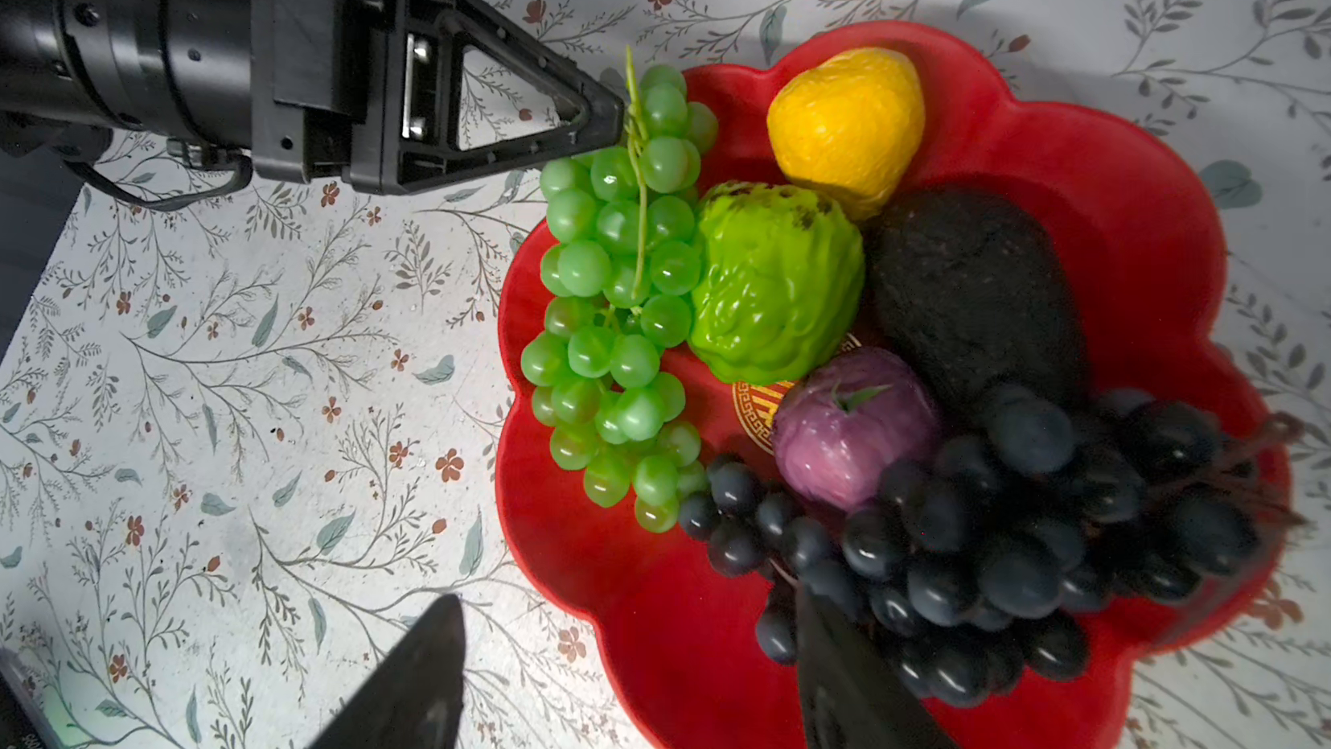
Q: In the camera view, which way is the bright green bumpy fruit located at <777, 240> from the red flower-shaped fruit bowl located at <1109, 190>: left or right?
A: left
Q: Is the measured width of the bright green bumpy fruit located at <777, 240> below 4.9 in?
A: yes
